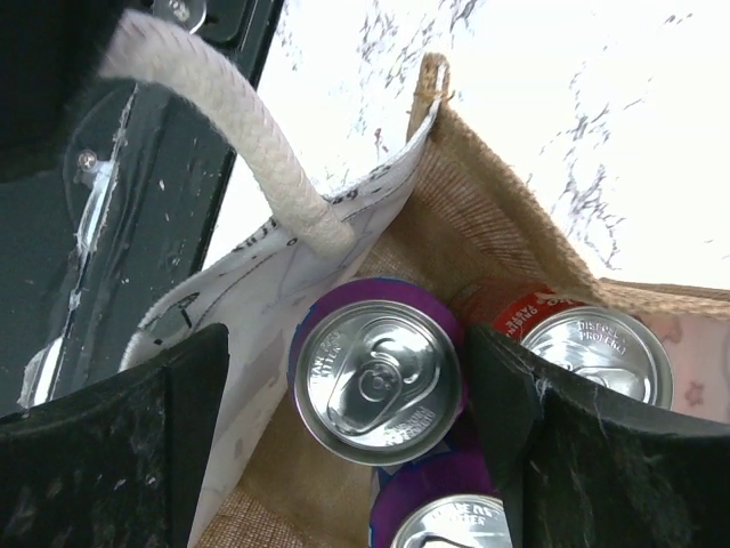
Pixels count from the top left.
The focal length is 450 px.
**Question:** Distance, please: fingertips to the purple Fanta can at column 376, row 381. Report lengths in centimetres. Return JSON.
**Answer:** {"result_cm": 1.9}

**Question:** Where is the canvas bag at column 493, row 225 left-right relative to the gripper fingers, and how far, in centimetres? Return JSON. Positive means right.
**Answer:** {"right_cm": 5.0}

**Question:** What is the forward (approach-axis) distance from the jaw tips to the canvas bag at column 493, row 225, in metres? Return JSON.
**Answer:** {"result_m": 0.028}

